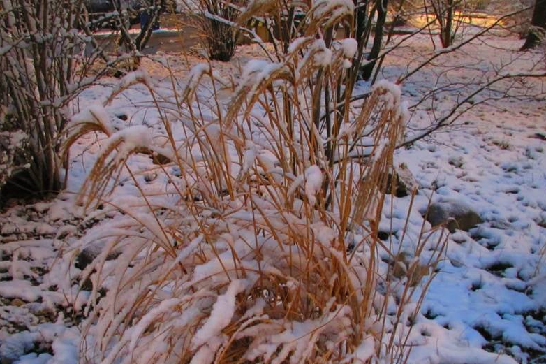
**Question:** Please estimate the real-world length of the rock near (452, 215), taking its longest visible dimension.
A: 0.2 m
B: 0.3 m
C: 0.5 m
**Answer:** B

